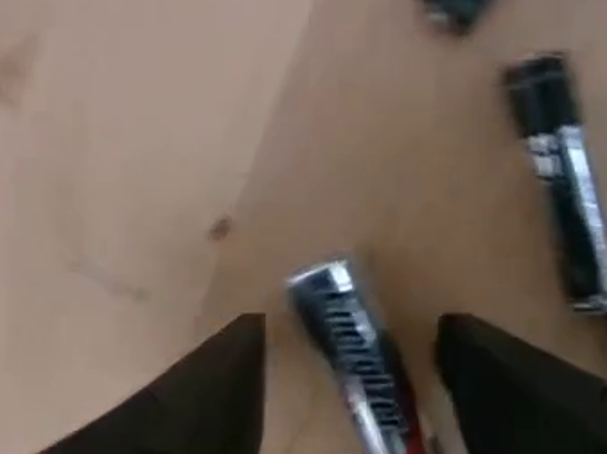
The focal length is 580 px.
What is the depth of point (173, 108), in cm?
9.8
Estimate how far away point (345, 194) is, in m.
0.097
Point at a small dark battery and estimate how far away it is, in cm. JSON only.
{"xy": [537, 78], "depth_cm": 8.6}
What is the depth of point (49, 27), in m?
0.099
